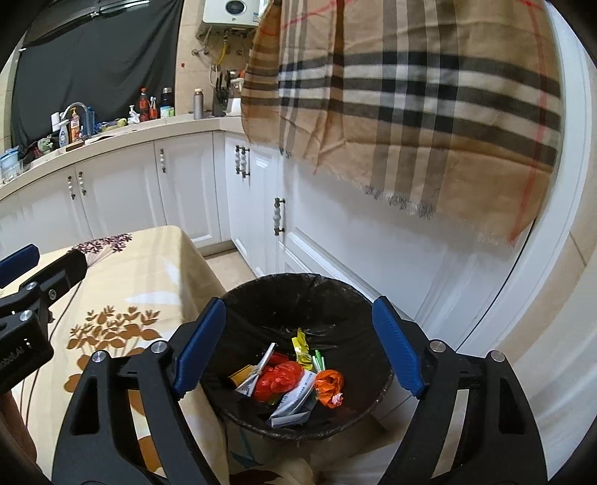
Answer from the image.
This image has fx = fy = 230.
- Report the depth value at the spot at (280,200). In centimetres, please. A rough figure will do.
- About 63 centimetres from the camera.
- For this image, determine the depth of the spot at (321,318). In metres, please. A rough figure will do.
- Close to 0.40 metres.
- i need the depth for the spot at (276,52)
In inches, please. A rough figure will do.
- It's about 16 inches away.
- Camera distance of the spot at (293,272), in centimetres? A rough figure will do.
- I'd say 70 centimetres.
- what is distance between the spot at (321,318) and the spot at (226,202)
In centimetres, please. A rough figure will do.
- I'd say 96 centimetres.
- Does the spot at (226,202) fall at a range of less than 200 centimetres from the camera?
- Yep
